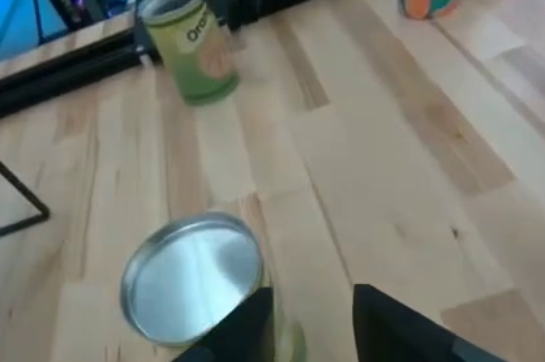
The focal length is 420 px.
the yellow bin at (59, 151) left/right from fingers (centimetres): Not found.
